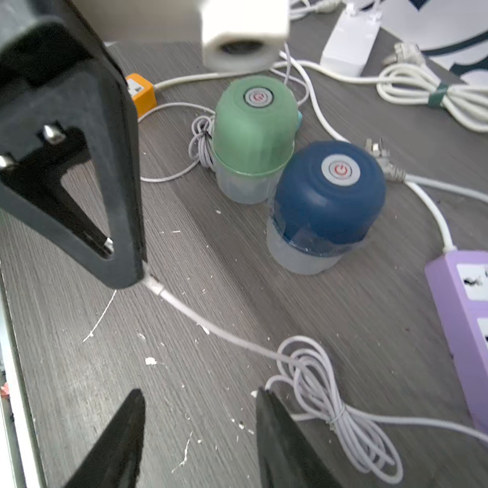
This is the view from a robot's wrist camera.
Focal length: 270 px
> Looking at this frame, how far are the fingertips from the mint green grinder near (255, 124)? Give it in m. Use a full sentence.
Measured at the fingertips, my distance to the mint green grinder near (255, 124) is 0.225 m.
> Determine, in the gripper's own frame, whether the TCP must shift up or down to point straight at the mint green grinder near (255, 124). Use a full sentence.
For pointing at the mint green grinder near (255, 124), the required vertical shift in the tool frame is up.
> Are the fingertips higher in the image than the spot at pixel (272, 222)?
No.
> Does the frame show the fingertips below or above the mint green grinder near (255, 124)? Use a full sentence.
The fingertips appear below the mint green grinder near (255, 124) in the frame.
